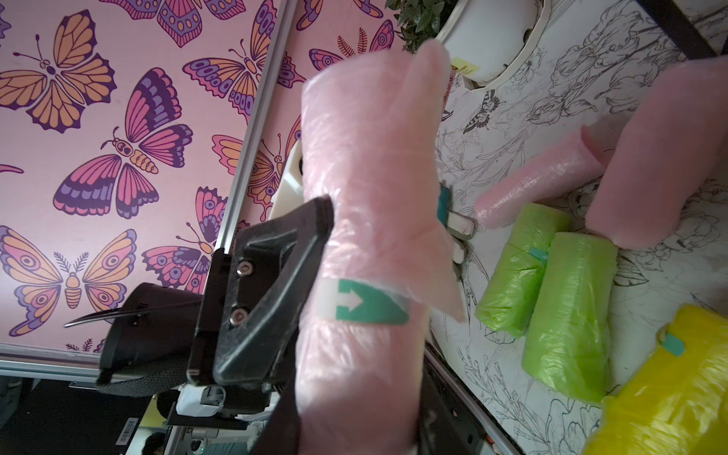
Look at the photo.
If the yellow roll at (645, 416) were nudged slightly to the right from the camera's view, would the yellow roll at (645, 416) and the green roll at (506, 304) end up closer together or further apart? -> further apart
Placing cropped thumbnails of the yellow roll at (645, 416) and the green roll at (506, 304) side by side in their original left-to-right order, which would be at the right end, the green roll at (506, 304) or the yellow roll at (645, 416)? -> the yellow roll
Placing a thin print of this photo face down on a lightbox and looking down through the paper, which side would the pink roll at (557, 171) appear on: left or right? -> left
